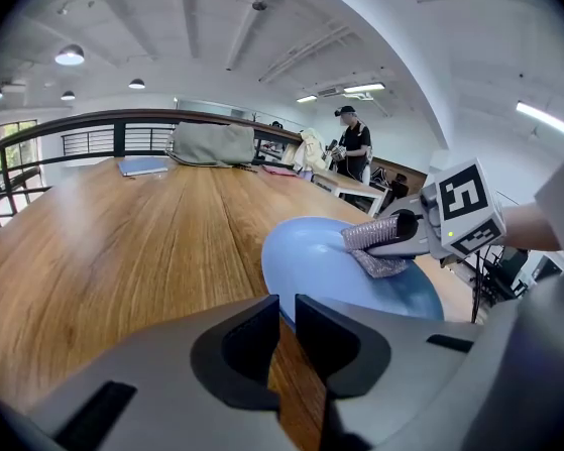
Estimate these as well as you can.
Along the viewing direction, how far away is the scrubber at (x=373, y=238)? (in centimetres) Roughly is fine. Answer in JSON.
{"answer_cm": 21}
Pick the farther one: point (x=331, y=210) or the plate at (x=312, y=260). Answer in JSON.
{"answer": "point (x=331, y=210)"}
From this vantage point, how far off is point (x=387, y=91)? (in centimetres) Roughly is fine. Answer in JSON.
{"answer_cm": 252}
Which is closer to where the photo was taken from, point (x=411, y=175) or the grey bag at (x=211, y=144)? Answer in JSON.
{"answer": "grey bag at (x=211, y=144)"}
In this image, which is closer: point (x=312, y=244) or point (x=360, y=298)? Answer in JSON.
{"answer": "point (x=360, y=298)"}
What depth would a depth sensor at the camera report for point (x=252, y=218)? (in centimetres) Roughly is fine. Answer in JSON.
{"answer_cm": 28}
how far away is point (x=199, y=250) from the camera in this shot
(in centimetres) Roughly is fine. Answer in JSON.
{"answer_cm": 18}
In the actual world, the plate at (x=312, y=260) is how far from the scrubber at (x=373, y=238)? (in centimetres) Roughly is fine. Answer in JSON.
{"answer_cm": 10}
